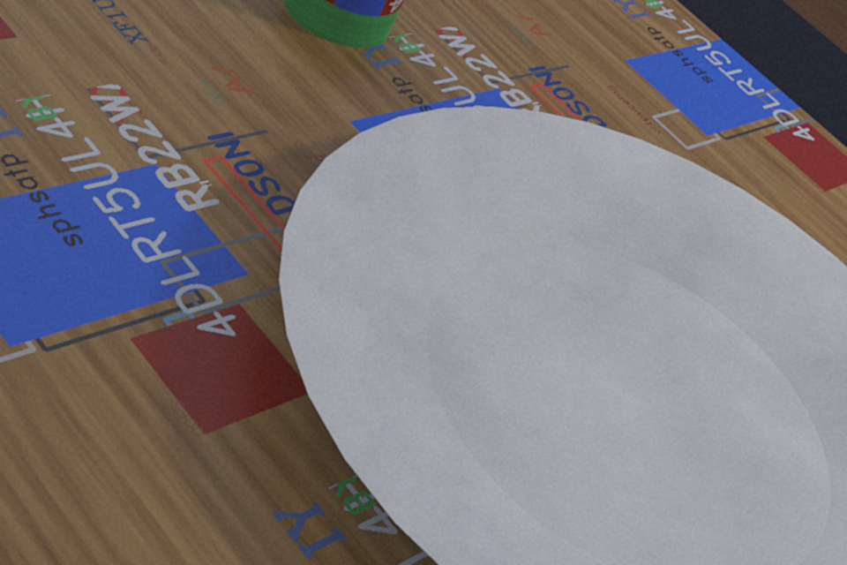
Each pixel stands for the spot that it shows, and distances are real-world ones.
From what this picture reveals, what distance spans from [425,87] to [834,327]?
174 mm

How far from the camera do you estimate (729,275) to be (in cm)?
50.5

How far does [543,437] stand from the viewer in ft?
1.361

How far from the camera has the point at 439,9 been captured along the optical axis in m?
0.583

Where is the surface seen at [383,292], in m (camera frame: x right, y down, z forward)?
(-0.012, 0.003, 0.426)

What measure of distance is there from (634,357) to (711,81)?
0.700 ft

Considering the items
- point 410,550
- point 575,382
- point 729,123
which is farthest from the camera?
point 729,123

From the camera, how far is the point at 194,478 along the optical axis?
14.20 inches

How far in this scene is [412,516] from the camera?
35.3cm

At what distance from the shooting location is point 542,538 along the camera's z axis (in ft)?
1.256

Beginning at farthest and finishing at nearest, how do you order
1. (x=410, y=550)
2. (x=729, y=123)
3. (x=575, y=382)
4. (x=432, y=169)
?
(x=729, y=123), (x=432, y=169), (x=575, y=382), (x=410, y=550)

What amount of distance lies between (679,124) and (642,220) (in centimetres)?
9.7

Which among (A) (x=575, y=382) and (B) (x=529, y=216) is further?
(B) (x=529, y=216)

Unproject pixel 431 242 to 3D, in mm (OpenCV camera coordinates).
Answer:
(3, -13, 455)

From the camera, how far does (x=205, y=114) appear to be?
1.547ft

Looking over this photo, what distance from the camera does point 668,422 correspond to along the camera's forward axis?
0.442 metres

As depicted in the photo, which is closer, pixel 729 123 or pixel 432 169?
pixel 432 169

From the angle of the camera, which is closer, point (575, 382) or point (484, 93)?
point (575, 382)

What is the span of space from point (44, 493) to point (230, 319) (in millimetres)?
86

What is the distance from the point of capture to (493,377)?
426 millimetres

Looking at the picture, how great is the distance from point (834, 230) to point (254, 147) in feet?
0.817

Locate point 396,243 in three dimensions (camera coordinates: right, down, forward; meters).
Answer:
(-0.008, -0.012, 0.444)
